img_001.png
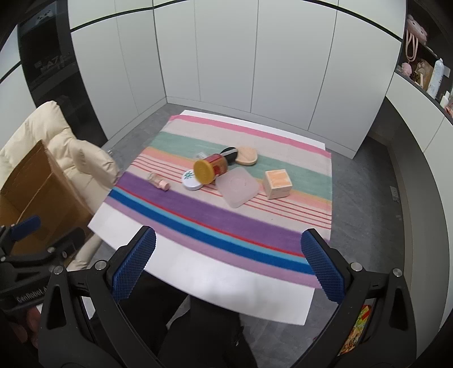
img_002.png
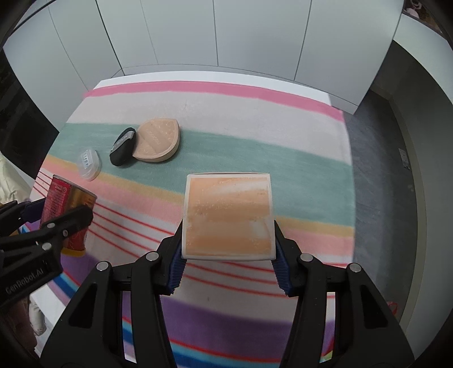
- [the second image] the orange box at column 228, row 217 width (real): 1.9 inches
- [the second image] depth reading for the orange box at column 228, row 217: 3.6 inches
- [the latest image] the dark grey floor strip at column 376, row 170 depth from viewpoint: 27.0 inches
